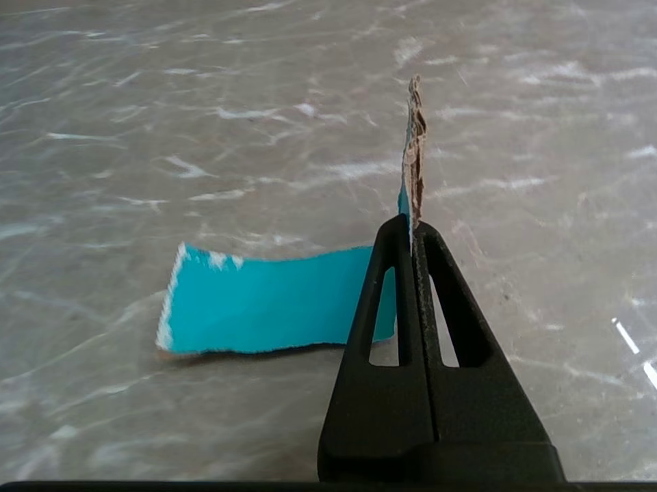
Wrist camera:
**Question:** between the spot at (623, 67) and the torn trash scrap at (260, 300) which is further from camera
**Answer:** The spot at (623, 67)

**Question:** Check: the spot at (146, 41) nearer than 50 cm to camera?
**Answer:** Yes

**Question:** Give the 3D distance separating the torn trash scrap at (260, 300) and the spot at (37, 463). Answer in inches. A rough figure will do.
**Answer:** About 3 in

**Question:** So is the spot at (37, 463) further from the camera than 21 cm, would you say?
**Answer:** No

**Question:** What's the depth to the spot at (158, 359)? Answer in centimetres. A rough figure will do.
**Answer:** About 13 cm

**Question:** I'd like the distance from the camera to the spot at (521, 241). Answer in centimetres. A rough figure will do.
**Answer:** About 16 cm

